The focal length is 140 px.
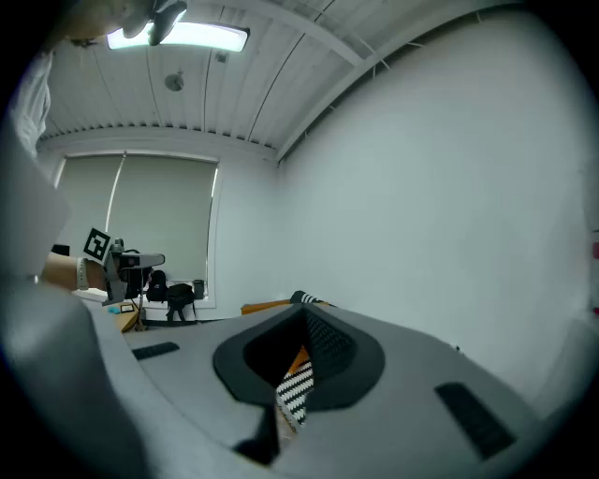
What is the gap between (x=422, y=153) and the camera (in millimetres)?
555

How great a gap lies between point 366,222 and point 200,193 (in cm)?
217.7

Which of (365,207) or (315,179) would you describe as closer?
(365,207)

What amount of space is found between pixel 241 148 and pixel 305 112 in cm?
119.3

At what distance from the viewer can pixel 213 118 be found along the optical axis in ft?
4.807

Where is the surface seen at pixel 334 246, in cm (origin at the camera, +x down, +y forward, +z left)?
(7.5, 110.5, -24.2)

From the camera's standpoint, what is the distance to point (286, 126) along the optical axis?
5.632ft

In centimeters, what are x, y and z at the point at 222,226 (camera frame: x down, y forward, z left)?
(-14.0, 178.9, 112.4)

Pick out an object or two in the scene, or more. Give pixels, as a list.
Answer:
- striped cover [295, 390]

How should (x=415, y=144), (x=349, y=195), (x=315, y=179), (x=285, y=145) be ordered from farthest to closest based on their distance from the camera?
(x=285, y=145) > (x=315, y=179) > (x=349, y=195) > (x=415, y=144)

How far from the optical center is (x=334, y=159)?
1.162 m

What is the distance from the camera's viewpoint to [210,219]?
172.3cm

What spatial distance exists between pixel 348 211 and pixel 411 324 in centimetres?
80.7

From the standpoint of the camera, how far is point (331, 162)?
1.195 m

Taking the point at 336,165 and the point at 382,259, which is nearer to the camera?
the point at 382,259

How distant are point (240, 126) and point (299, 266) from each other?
85.60 inches

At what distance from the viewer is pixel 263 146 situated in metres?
2.199

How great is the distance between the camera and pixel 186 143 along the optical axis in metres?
1.599
